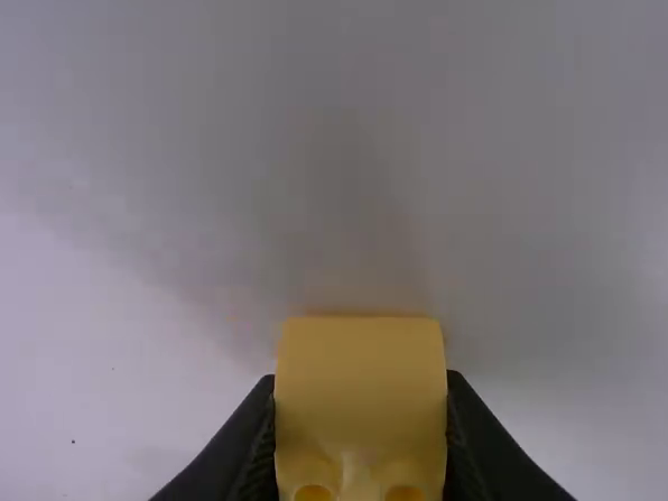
> What translation of the gripper, in its own frame, lands the fingertips on the yellow block seen at [359, 393] in cm?
left by 0.1, then up by 1.0, then back by 0.9
